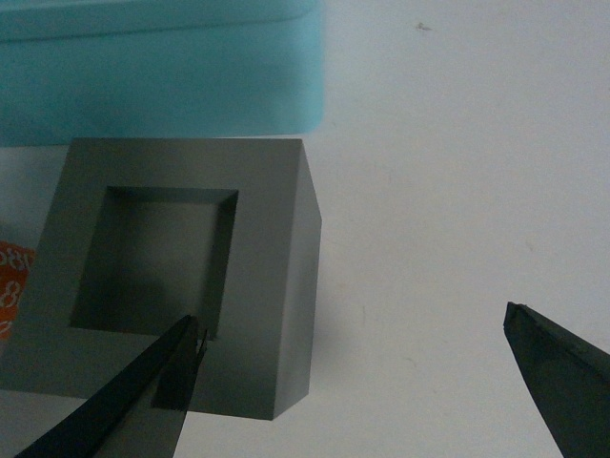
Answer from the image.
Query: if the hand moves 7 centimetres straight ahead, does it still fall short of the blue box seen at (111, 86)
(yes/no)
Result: Yes
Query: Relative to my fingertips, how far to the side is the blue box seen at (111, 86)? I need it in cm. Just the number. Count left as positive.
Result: 10.3
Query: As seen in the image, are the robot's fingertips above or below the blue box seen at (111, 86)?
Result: Below
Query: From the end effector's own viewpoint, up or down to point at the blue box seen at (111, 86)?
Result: up
